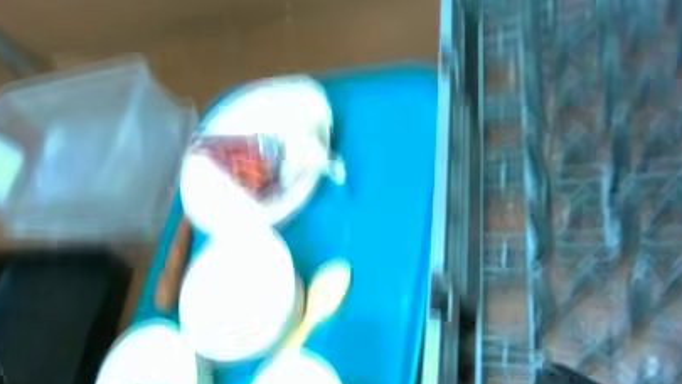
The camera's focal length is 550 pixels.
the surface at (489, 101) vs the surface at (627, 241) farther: The surface at (489, 101)
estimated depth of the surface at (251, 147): 0.555 metres
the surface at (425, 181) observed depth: 0.510 metres
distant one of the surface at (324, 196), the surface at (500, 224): The surface at (324, 196)
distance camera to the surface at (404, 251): 0.484 metres
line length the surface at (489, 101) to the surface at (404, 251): 0.154 metres
